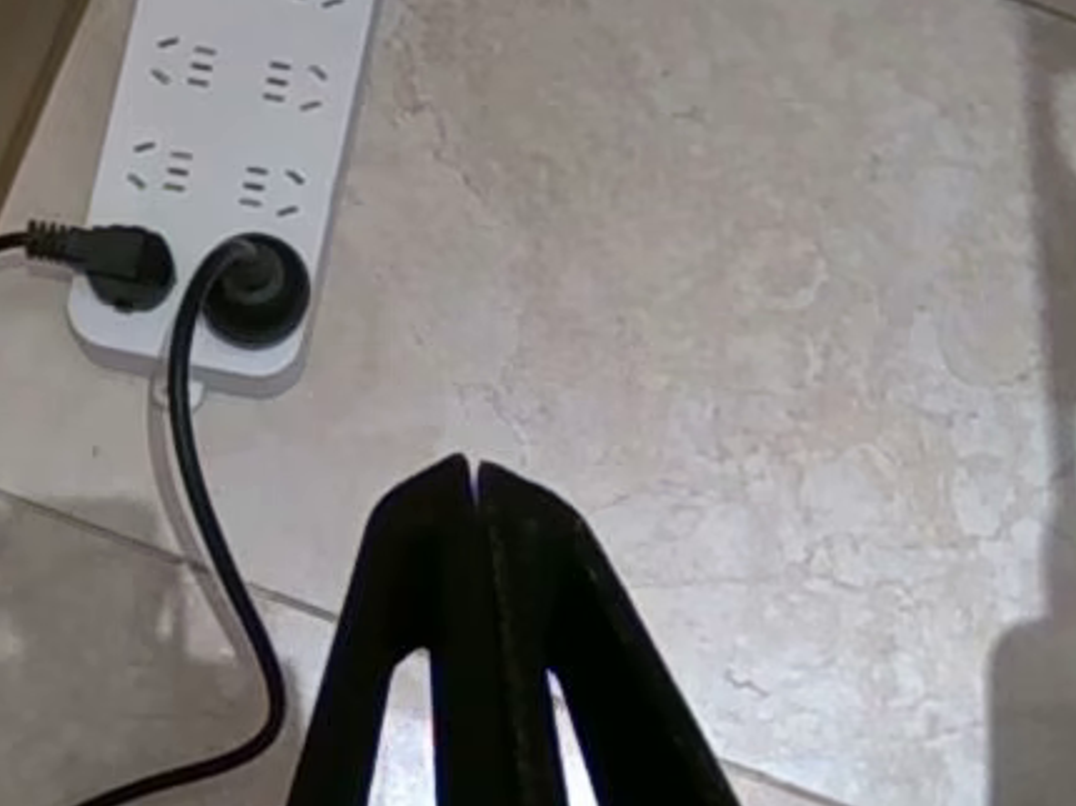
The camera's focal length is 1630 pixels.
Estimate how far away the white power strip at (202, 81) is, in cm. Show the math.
Physical size: about 8.7 cm
Endpoints: (123, 63), (350, 115)
Size in the image = sqrt((350 - 123)^2 + (115 - 63)^2) = 233 px
Distance = focal length * physical size / size in the image = 1630 * 8.7 / 233 = 60.9 cm
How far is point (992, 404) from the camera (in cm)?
62.6
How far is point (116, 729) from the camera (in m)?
0.60
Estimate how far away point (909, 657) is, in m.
0.61
